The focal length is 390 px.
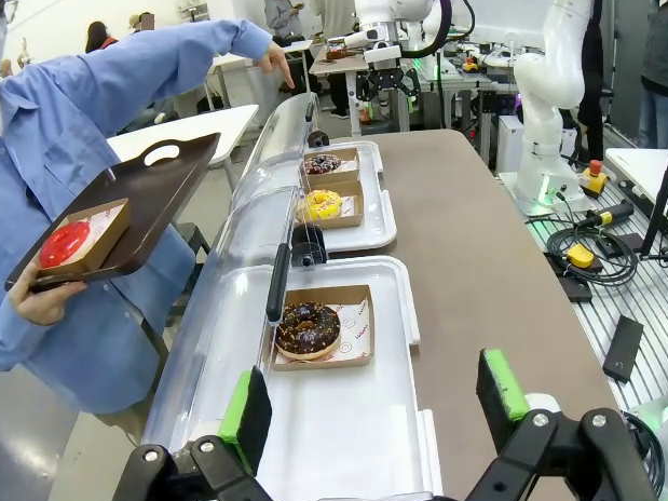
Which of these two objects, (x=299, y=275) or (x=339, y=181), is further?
(x=339, y=181)

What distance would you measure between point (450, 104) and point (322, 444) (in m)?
2.549

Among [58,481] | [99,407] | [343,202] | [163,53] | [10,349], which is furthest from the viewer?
[58,481]

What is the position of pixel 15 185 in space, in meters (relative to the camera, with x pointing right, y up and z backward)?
(-0.455, 0.094, -0.421)

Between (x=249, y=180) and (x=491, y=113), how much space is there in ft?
7.597

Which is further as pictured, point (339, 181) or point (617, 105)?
point (617, 105)

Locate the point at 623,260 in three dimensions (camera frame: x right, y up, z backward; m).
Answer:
(0.686, -0.023, -0.749)

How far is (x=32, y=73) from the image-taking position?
0.450m

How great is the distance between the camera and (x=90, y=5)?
3365 mm

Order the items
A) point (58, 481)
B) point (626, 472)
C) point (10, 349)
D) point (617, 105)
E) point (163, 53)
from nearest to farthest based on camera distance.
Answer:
point (626, 472) < point (10, 349) < point (163, 53) < point (58, 481) < point (617, 105)

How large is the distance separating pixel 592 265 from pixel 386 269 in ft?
1.681

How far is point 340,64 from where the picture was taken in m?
2.209

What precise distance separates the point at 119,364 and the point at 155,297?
0.440ft

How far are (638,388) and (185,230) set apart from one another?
1.770 metres

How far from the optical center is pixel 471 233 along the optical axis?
0.682 meters

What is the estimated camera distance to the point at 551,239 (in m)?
0.846

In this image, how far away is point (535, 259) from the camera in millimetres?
605

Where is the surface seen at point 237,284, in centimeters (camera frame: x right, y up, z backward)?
(-15.5, -5.5, -61.7)

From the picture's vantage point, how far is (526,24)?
200.0cm

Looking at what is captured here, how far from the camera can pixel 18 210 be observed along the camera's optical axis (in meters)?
0.419

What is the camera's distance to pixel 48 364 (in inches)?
17.41

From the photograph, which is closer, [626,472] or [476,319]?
[626,472]

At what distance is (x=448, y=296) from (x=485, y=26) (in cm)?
240.5
